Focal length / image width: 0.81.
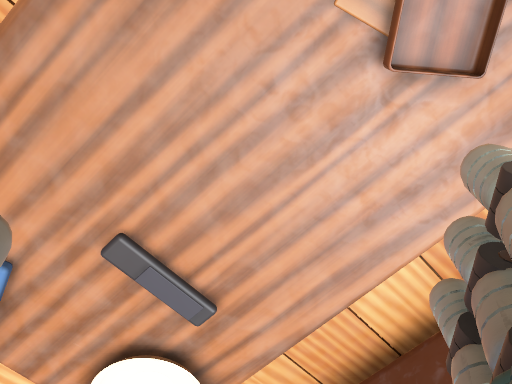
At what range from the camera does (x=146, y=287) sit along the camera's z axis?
0.630m

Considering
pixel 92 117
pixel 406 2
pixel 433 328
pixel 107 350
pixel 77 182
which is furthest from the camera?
pixel 433 328

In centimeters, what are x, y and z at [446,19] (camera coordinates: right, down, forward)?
(22.7, -20.5, 49.6)

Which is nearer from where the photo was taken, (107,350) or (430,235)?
(430,235)

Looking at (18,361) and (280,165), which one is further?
(18,361)

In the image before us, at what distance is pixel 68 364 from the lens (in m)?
0.719

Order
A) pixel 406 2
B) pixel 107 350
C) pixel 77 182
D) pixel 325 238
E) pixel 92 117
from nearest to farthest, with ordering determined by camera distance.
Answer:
pixel 406 2
pixel 92 117
pixel 77 182
pixel 325 238
pixel 107 350

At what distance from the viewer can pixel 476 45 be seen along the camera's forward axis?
1.672 feet

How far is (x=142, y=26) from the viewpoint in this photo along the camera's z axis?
49.9 cm

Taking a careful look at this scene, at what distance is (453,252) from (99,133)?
47.8 centimetres

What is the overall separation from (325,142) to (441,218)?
217 millimetres

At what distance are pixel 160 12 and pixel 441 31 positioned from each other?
1.105 feet

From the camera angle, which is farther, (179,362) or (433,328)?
(433,328)

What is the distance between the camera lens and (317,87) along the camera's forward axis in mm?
534

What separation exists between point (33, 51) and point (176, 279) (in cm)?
36.2

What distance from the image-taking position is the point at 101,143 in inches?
21.94

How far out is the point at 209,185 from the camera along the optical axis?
58.7 cm

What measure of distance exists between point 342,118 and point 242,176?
15.6 centimetres

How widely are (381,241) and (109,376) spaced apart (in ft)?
1.675

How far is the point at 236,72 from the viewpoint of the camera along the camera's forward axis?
20.62 inches

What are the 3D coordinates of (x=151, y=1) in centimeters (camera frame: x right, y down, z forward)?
(-12.2, -22.3, 48.8)

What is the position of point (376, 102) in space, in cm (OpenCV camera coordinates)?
(15.7, -11.7, 54.4)

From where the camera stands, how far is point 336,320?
1.260 meters
